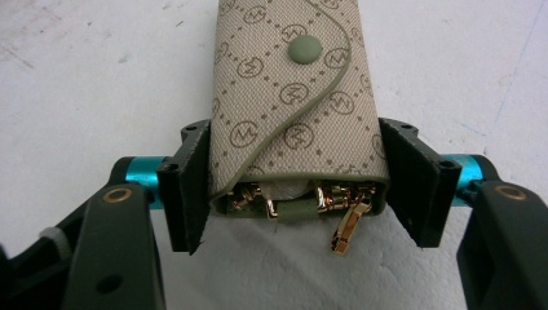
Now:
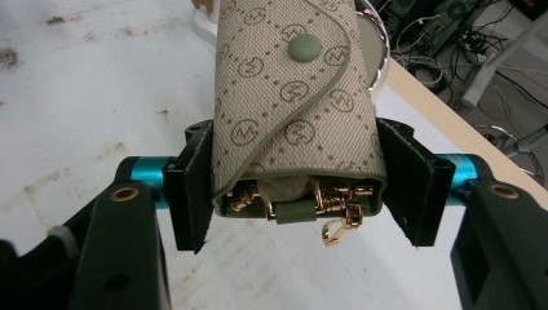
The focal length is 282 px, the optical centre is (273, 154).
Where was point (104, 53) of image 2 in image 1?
out of view
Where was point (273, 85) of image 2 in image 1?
moved
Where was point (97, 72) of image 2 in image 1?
out of view
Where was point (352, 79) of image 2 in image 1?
moved
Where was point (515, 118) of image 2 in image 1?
out of view
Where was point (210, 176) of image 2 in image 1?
on the gripper
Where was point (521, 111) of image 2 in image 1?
out of view
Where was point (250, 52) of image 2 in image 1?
moved
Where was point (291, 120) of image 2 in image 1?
moved
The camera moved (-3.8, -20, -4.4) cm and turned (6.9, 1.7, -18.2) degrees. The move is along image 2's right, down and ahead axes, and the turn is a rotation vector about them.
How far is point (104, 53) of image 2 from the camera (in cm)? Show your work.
In image 1: out of view, so can't triangulate
Depth ≈ 28.7 cm
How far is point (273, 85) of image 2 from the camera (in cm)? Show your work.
In image 1: it moved, so can't triangulate
Depth ≈ 9.8 cm
